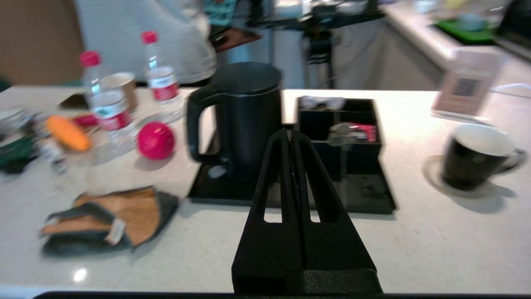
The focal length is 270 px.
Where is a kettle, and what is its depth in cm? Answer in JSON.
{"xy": [249, 121], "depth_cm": 43.6}
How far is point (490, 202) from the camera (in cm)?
46.4
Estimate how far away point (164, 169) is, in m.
0.551
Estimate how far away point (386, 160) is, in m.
0.550
